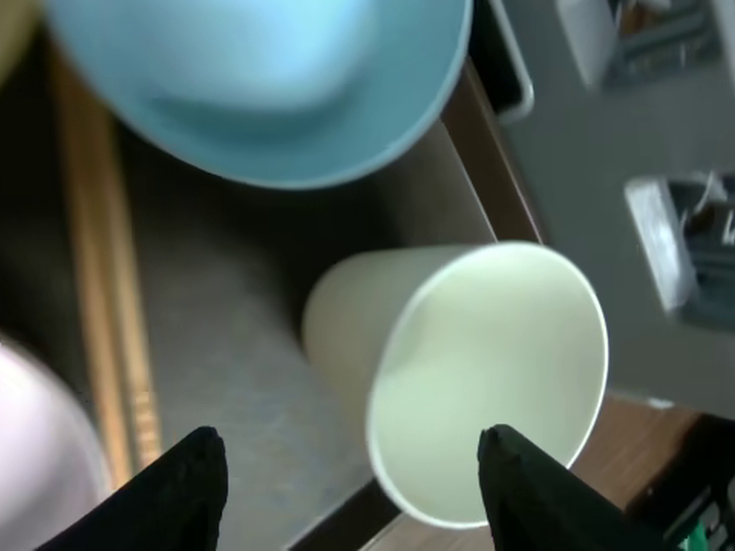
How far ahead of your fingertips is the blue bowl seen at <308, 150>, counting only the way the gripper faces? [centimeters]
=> 8.8 cm
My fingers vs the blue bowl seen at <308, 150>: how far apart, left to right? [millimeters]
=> 12 mm to the left
